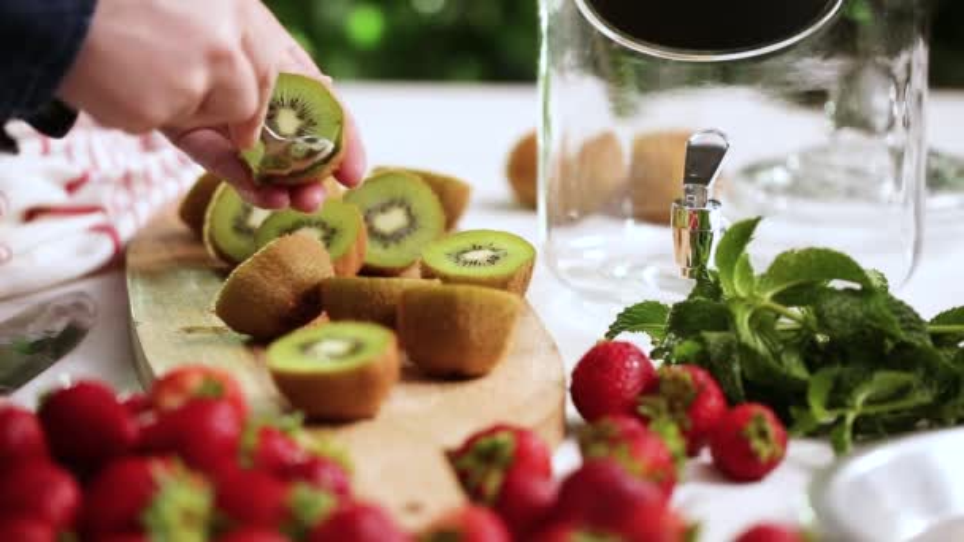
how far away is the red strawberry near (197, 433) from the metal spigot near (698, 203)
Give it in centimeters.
The distance is about 32.5 cm.
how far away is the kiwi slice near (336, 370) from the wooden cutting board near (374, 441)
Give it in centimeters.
The distance is about 3.1 cm.
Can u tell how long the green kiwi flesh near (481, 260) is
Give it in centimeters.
Probably 5.0 cm.
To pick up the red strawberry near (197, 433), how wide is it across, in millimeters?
I'd estimate 34 mm.
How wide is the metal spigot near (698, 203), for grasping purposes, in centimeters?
I'd estimate 2.2 cm.
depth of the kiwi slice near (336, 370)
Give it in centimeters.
Somewhere near 88.8 cm.
